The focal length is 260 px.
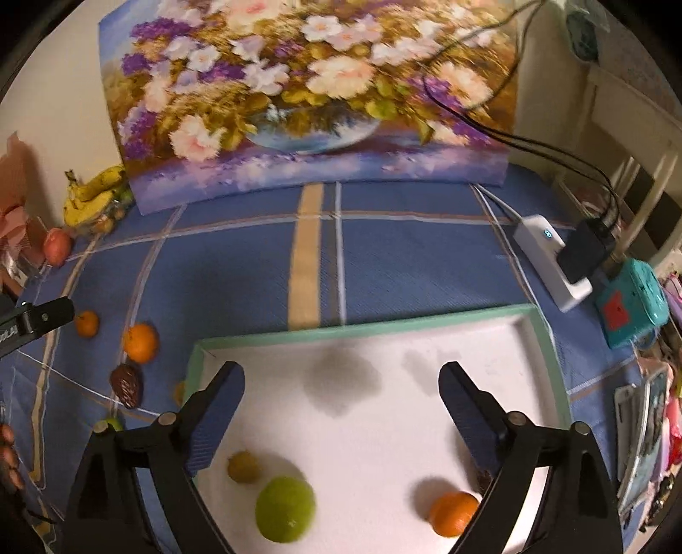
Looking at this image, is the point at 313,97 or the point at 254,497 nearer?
the point at 254,497

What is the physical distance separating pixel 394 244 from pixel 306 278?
0.310 feet

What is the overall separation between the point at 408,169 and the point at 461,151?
80 millimetres

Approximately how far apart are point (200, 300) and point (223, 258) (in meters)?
0.053

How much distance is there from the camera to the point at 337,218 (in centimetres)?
28.3

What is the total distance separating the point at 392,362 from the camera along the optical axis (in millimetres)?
197

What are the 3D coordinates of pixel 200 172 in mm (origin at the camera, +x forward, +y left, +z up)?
(302, 196, 169)

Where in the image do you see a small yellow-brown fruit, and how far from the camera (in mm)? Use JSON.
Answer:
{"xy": [244, 467], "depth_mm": 139}

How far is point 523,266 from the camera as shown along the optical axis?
24.2 centimetres

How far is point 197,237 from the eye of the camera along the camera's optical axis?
0.287 meters

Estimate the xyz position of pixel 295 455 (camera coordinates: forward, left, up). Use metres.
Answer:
(0.161, 0.032, -0.118)

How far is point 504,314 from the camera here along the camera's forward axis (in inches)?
7.41

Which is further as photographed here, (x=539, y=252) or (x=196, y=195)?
(x=196, y=195)

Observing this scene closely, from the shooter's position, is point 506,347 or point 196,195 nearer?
point 506,347

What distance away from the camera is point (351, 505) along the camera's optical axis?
139mm

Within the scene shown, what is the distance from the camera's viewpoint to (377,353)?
201 mm

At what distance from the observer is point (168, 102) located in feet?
0.722

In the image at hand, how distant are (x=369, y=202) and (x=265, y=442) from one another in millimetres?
271
